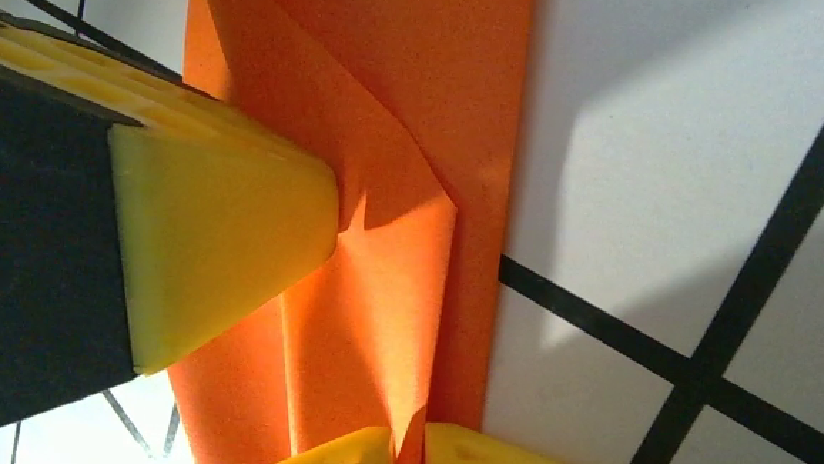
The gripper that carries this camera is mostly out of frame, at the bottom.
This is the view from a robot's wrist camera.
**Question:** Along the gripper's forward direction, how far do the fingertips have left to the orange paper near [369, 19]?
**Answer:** Estimated 4 centimetres.

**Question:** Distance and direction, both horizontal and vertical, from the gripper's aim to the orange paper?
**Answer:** 1 centimetre to the left and 6 centimetres up to line up with the orange paper.

